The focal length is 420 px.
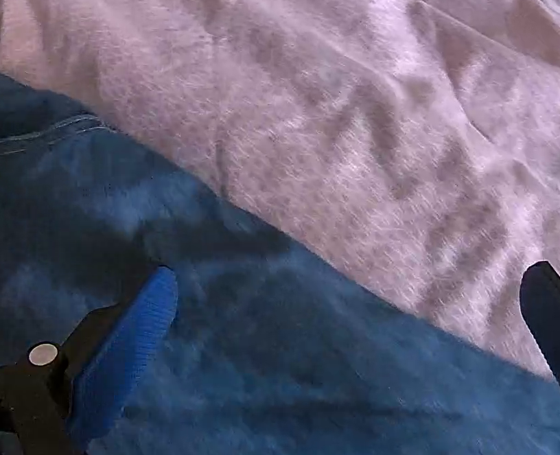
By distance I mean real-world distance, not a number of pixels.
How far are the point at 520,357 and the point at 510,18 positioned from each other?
0.173 metres

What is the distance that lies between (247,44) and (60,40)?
98 mm

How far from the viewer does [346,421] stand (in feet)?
0.361

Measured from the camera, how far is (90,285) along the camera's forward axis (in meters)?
0.122

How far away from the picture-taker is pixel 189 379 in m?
0.118

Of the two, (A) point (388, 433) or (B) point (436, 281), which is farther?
(B) point (436, 281)

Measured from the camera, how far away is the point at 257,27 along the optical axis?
0.178 metres

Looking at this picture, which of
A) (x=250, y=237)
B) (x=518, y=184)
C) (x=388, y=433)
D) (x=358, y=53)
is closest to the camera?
(x=388, y=433)

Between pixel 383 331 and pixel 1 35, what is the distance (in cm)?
22.9

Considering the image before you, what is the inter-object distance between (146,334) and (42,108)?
106mm

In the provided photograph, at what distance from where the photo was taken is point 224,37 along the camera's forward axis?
0.177 m

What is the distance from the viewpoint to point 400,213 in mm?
146

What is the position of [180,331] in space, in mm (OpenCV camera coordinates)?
(-30, 32, 122)

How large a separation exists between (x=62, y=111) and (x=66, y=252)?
2.30 inches

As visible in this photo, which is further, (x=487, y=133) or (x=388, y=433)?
(x=487, y=133)

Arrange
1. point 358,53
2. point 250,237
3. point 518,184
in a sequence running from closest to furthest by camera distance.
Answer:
point 250,237 → point 518,184 → point 358,53

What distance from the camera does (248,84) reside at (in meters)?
0.167

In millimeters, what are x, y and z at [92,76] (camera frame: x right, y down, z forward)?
(-88, -64, 171)

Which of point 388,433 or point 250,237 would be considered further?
point 250,237

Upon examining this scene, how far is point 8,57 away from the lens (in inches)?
6.69

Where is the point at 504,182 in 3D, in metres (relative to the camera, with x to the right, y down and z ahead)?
(0.088, -0.015, 0.150)

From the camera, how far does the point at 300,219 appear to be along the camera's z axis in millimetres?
146

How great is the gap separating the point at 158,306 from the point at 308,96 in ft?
0.344
